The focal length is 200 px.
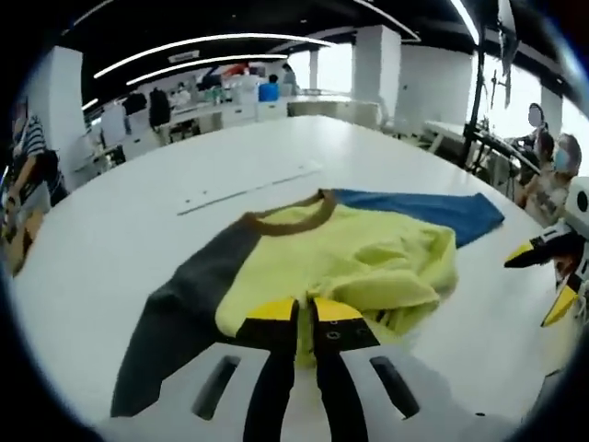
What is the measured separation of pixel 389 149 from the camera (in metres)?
0.51

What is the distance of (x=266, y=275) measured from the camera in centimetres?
17.6

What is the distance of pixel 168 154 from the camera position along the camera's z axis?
53.0cm

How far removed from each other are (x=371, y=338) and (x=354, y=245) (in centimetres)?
13.4

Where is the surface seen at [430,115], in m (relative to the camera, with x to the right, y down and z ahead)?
(2.634, -2.116, 2.977)

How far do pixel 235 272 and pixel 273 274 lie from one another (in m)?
0.04

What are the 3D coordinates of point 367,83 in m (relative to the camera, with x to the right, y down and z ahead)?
(1.299, -2.688, 3.059)

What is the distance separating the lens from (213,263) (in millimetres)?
190

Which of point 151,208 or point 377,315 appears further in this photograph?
point 151,208

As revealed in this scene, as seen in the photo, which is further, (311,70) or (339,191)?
(311,70)

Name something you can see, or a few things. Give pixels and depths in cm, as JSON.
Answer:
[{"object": "dark grey sleeve", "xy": [175, 322], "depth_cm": 13.0}, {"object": "brown collar", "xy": [290, 219], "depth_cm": 24.8}, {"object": "thin pale strip", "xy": [249, 191], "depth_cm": 31.8}, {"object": "long-sleeved shirt", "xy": [340, 258], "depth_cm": 18.1}]

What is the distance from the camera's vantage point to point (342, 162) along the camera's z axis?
1.354 ft

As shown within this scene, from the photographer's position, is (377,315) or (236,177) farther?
(236,177)

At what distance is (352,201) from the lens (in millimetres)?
280

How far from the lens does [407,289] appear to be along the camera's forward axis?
0.12m

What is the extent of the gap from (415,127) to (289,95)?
2231 mm

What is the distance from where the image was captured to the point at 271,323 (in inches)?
3.38

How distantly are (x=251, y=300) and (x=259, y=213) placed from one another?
138 mm
